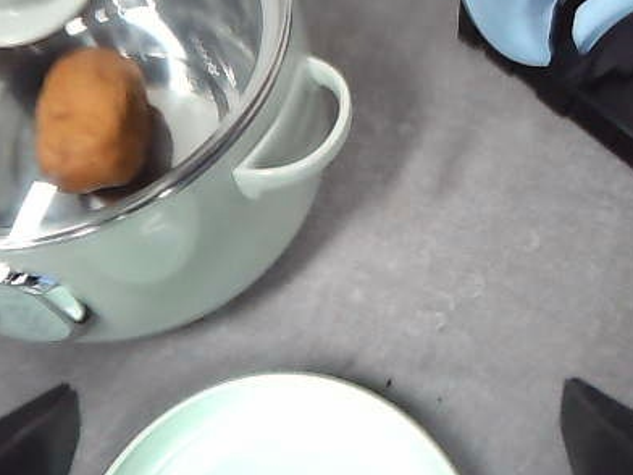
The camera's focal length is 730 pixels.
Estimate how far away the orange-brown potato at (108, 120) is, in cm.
37.5
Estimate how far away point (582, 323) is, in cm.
39.6
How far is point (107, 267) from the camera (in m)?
0.323
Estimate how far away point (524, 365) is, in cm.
38.9
